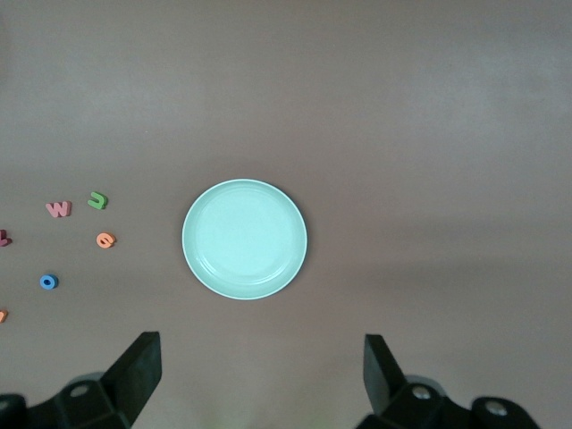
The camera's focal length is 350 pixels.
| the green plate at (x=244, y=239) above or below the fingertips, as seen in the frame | above |
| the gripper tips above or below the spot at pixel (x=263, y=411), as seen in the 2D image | above |
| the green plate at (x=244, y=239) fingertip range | 41.1 centimeters |
